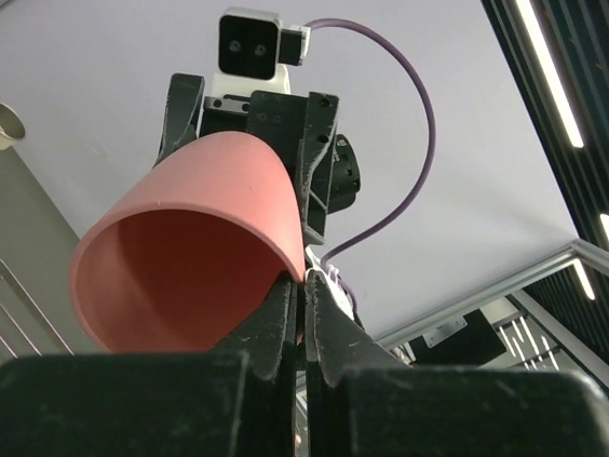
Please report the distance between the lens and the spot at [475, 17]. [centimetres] 80.3 cm
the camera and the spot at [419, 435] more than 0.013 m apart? Yes
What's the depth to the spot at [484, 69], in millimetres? 830 mm
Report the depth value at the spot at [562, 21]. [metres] 2.357 m
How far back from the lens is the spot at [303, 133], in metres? 0.265 m
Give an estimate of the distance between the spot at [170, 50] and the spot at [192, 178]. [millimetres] 800 mm
